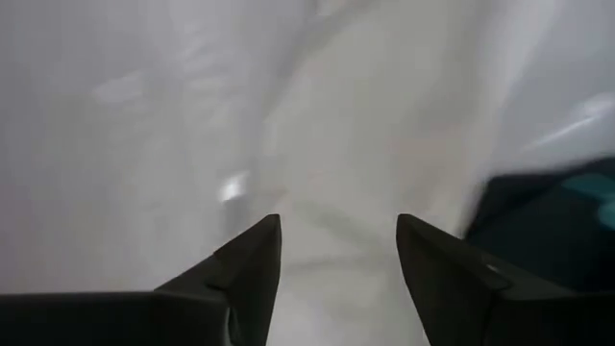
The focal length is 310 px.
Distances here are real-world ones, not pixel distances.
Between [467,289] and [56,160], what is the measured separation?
0.244 meters

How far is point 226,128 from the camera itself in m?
0.205

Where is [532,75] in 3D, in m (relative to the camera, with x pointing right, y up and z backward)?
(0.153, 0.069, -0.211)

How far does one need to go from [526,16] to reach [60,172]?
1.083ft

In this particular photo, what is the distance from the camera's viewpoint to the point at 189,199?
8.01 inches

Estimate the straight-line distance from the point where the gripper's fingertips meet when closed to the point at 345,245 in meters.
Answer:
0.101

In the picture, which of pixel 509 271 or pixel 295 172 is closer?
pixel 509 271

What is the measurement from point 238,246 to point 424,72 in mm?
183

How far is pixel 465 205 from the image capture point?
0.208 metres

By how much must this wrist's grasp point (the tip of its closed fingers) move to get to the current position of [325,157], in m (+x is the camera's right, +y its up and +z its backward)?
(0.000, 0.031, -0.097)

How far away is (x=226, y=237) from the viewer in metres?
0.204

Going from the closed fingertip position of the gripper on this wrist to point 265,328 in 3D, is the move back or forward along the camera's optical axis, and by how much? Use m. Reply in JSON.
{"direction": "back", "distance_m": 0.024}

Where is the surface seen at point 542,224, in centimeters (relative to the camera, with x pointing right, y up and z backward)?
(14.5, -3.0, -19.3)

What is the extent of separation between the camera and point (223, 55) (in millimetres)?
206

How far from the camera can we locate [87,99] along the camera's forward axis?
0.666ft

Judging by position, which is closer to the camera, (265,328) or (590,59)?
(265,328)

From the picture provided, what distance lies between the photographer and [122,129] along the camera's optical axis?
20.3 cm

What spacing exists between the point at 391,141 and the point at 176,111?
144mm

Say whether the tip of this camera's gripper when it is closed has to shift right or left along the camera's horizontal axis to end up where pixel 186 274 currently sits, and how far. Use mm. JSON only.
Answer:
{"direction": "left", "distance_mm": 36}

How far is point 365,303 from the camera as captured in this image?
0.206 m

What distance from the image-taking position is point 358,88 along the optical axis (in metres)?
0.208

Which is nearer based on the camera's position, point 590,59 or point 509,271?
point 509,271

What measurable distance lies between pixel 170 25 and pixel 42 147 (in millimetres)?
116

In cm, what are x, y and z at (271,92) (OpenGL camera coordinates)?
(-2.6, 5.5, -20.6)
